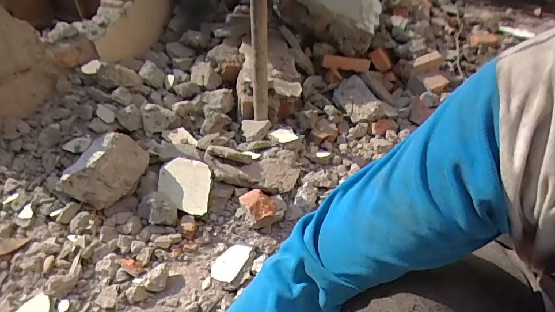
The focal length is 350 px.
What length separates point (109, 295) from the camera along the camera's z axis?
2.329 feet

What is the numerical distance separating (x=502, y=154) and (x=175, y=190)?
759 mm

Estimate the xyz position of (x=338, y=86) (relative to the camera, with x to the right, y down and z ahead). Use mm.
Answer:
(228, -258, 1302)

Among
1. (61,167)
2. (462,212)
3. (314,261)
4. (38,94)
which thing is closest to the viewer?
(462,212)

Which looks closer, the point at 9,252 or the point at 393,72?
the point at 9,252

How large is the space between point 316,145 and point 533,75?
0.871 meters

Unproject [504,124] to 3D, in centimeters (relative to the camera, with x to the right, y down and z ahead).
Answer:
(14.0, -1.9, 21.6)

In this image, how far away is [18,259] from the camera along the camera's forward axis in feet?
2.535

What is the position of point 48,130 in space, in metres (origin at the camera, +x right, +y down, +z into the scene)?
(-0.642, -0.070, 0.978)

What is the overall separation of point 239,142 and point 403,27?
108.1cm

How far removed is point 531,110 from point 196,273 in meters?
0.705

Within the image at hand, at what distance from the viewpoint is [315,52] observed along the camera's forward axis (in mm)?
1422

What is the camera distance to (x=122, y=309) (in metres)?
0.695

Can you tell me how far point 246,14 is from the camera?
1304 millimetres

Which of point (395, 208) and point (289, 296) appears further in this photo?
point (289, 296)

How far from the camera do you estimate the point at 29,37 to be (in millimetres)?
1004

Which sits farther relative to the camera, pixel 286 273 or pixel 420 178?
pixel 286 273

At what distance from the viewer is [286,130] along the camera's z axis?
106.1 cm

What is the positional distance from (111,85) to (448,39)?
1644mm

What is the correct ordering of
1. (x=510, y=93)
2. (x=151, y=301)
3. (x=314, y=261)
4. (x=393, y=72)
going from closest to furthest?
(x=510, y=93) → (x=314, y=261) → (x=151, y=301) → (x=393, y=72)

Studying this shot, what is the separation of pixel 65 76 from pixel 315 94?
32.64 inches

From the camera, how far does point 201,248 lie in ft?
2.646

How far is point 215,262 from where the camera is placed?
29.82 inches
